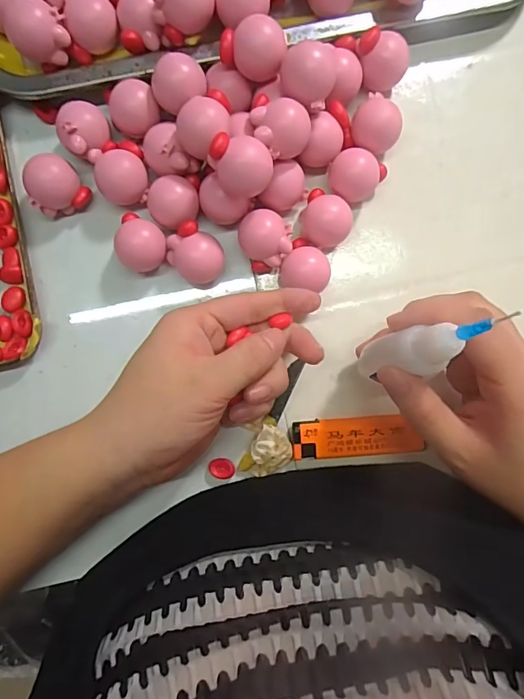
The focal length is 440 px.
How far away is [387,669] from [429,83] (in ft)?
1.05

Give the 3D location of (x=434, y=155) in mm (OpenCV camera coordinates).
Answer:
(110, -124, 279)

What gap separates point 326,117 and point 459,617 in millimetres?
257

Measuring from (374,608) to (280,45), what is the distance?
27.6cm

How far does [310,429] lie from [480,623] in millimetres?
122

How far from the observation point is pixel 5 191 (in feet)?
0.85

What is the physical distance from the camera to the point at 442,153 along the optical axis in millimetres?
280

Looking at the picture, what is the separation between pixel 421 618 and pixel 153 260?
0.726 ft

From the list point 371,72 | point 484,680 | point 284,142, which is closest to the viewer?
point 484,680

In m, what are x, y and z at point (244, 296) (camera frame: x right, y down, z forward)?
(-0.009, -0.028, 0.235)

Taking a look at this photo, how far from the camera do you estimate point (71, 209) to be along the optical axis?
262 millimetres

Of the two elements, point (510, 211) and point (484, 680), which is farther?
point (510, 211)

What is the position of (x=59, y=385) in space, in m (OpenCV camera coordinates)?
(-0.127, 0.023, 0.275)

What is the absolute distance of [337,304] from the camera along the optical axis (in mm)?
276

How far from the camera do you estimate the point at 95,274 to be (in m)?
0.27

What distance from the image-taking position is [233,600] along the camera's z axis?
20.3 centimetres

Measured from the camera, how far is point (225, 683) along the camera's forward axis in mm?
180

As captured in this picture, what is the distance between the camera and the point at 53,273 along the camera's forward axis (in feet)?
0.88

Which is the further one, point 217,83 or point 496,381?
point 217,83

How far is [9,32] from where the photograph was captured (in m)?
0.23

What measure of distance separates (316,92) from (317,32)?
5.2 cm

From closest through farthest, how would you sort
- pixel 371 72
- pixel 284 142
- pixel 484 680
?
pixel 484 680 < pixel 284 142 < pixel 371 72

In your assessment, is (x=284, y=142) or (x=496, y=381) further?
(x=284, y=142)
